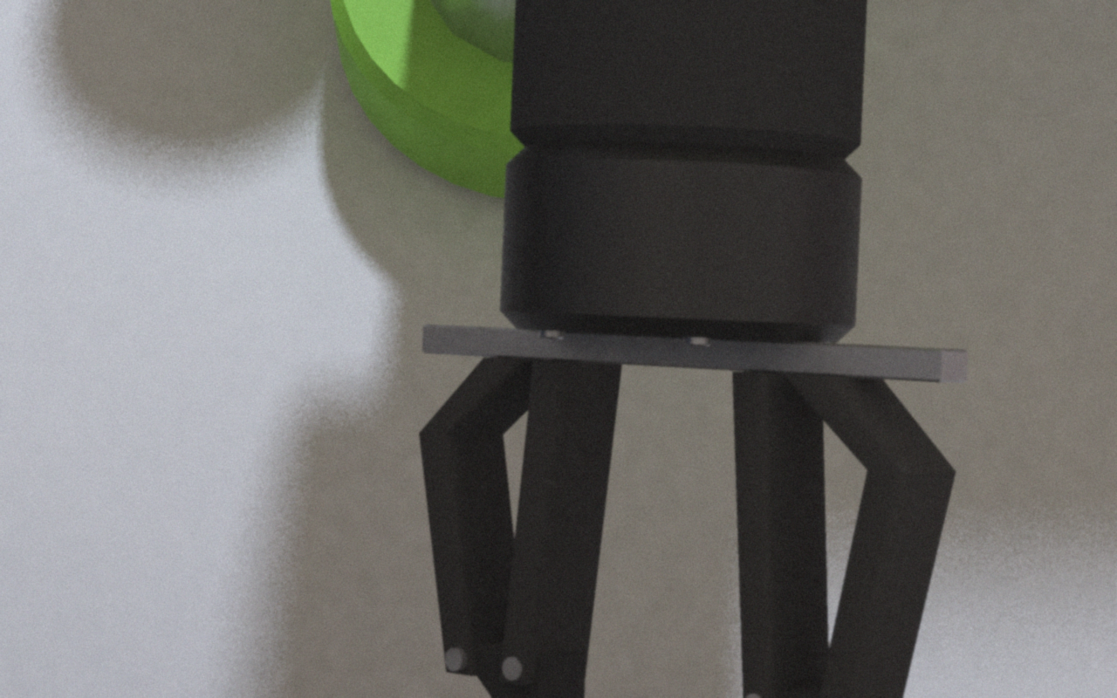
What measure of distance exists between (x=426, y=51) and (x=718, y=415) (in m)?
0.137

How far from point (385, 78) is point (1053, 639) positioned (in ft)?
0.820

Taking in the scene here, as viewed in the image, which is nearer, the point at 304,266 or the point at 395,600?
the point at 395,600

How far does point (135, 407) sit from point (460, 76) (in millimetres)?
135

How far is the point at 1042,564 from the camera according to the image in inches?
28.02

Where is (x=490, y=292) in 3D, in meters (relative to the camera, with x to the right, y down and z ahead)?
(-0.020, -0.017, 0.753)

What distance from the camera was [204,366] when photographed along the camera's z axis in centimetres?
74.4

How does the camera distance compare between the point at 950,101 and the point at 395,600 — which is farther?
the point at 950,101

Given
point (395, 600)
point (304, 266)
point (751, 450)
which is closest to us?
point (751, 450)

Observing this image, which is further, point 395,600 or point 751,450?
point 395,600

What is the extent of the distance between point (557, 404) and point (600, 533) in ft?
0.104

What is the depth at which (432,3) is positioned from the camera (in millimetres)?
755

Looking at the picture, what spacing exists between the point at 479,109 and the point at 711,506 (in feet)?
0.437

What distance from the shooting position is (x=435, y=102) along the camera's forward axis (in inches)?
29.17

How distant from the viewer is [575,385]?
49.6 cm

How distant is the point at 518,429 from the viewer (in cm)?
73.3

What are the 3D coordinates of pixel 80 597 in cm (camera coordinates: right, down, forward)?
(-13.4, 6.9, 71.3)

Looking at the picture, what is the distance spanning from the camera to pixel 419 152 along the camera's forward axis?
0.759 metres

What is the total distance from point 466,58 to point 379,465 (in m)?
0.123

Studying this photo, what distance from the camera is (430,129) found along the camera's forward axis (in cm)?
74.2

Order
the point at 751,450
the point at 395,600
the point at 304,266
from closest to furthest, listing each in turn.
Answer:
1. the point at 751,450
2. the point at 395,600
3. the point at 304,266

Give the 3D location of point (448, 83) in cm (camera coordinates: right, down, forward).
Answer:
(-3.2, -7.8, 74.4)

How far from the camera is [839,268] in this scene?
1.540 feet
